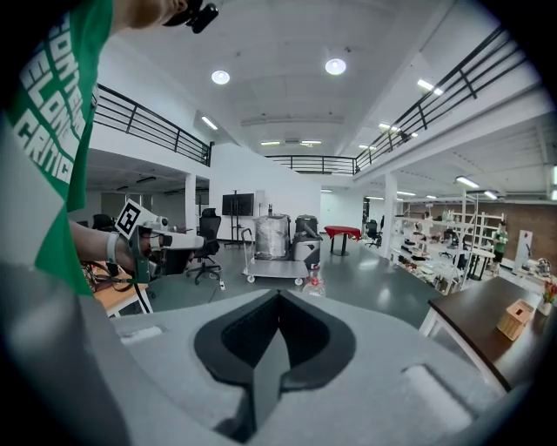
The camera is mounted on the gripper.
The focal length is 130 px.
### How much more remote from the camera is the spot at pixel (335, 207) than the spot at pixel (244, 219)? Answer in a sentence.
It's 2.24 metres deeper.

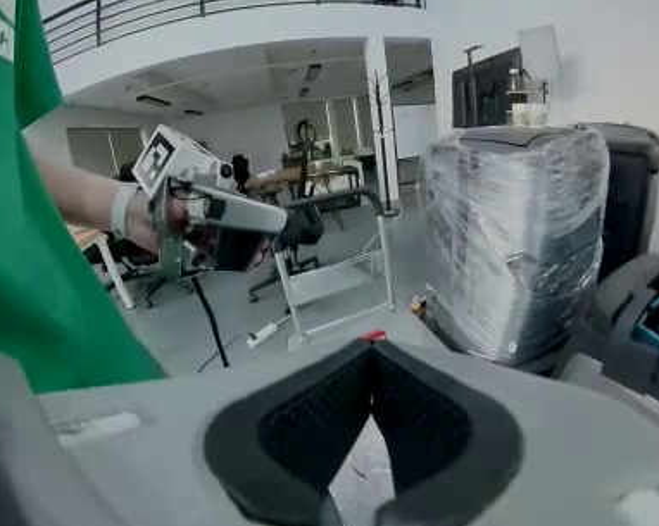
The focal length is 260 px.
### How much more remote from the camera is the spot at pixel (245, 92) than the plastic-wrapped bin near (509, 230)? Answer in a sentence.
It's 4.08 metres deeper.

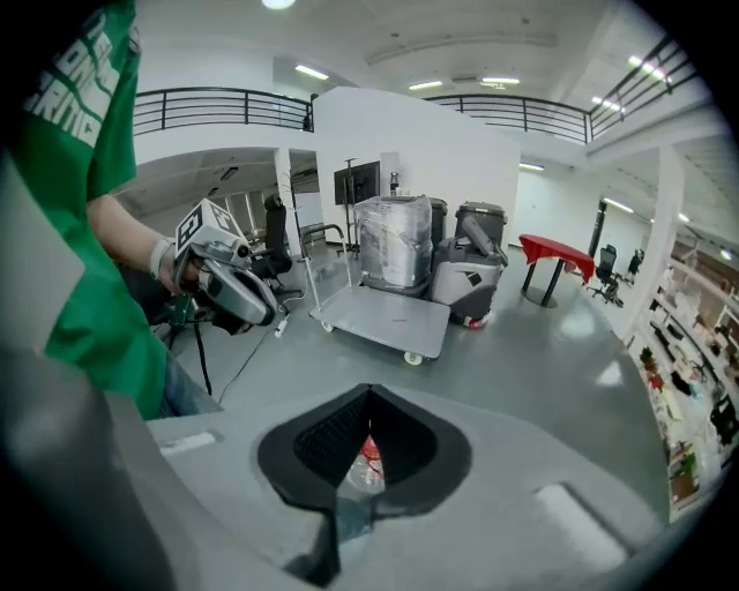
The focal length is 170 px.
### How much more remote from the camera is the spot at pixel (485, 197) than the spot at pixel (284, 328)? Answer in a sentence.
It's 0.49 metres deeper.

